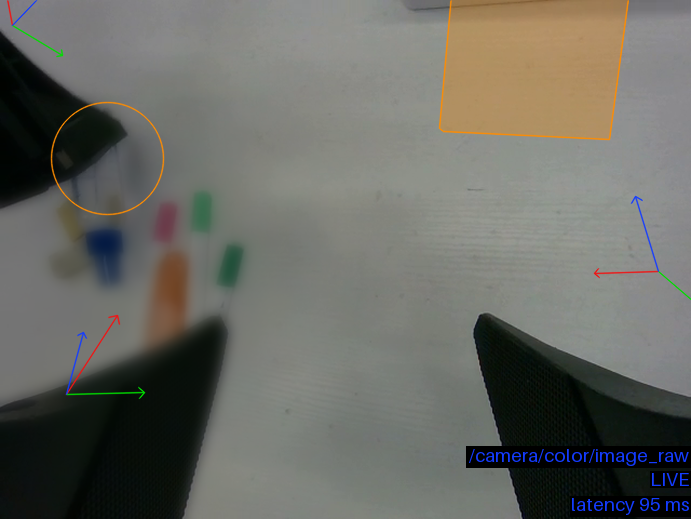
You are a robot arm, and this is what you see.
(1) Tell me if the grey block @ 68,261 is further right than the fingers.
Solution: No
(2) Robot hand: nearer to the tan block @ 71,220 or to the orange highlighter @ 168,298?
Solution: The orange highlighter
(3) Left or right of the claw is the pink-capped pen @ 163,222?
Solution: Left
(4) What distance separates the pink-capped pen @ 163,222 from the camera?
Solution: 33 cm
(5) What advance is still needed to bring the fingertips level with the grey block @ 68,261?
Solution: 14 cm
